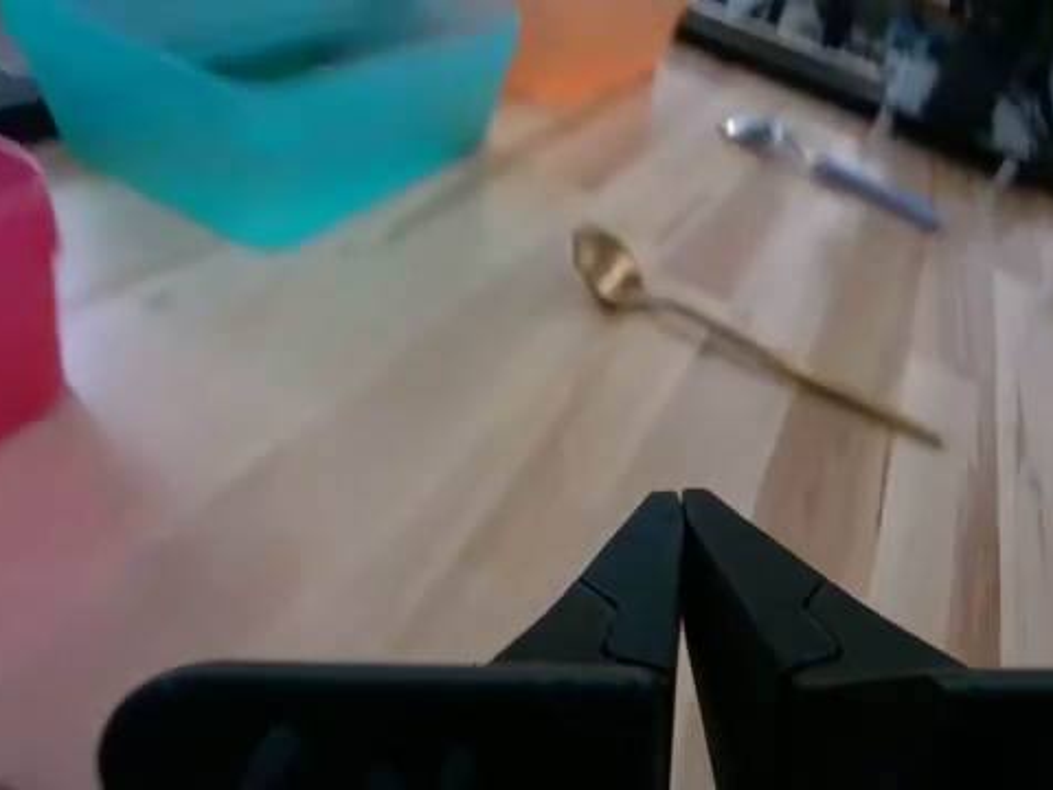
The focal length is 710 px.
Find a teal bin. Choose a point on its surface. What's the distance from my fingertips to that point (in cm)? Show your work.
Where the fingertips would meet: pixel (686, 526), depth ≈ 11.0 cm
Teal bin: pixel (268, 108), depth ≈ 23.3 cm
Ahead = object depth - fingertip depth = 23.3 - 11.0 = 12.3 cm
Right of the fingertips ≈ -12.6 cm
Down from the fingertips ≈ -11.6 cm
Straight-line distance = sqrt(ahead^2 + right^2 + down^2) = sqrt(12.3^2 + (-12.6)^2 + (-11.6)^2) = 21.1 cm
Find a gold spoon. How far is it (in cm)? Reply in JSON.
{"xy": [604, 262], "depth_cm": 30.3}
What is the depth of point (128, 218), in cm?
26.7
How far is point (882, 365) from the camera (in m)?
0.327
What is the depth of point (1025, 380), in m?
0.351
